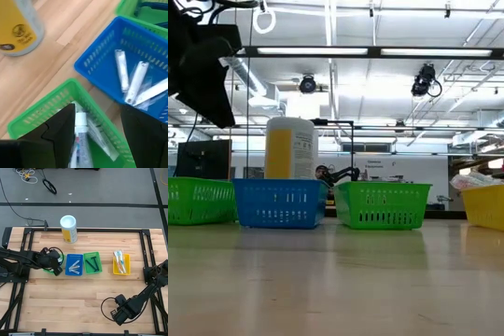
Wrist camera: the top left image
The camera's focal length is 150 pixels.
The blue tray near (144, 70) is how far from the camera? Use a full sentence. Measured from the camera, the blue tray near (144, 70) is 24.9 centimeters away.
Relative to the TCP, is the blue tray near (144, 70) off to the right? yes
